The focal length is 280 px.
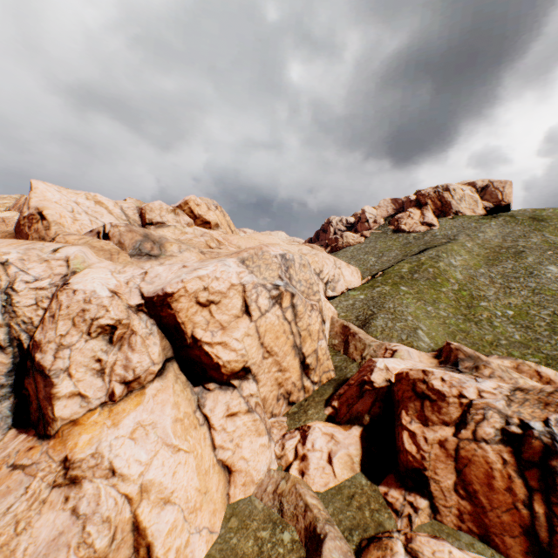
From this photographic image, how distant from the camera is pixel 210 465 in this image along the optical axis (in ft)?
61.4

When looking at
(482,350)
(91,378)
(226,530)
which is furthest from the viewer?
(482,350)

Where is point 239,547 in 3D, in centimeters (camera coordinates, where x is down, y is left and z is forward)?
(1480, 219, 1541)

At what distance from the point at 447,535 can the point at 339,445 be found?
296 inches

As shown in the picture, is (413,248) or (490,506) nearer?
(490,506)

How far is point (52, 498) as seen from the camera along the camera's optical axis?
14.3 metres

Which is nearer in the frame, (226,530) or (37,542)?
(37,542)

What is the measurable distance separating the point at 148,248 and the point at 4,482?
69.8 feet

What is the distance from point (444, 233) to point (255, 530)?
8078cm

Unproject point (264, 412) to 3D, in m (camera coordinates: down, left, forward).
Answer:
(10.57, 1.14, 22.03)

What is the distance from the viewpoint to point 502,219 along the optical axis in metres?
75.4

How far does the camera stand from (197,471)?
17500 millimetres

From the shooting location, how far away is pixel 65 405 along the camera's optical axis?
17.6m

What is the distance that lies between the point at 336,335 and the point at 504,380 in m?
18.1

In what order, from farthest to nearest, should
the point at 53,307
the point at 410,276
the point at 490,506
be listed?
the point at 410,276 > the point at 53,307 > the point at 490,506

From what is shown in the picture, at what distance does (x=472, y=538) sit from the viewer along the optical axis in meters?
14.7

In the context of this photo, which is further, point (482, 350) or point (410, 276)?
point (410, 276)

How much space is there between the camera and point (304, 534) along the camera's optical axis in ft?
51.0

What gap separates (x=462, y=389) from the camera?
62.1 feet

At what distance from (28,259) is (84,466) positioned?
1775 centimetres

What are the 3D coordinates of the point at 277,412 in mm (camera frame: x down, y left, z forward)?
(12374, 121, 25797)

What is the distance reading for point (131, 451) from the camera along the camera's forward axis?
1600cm

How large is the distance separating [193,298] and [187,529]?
13755mm
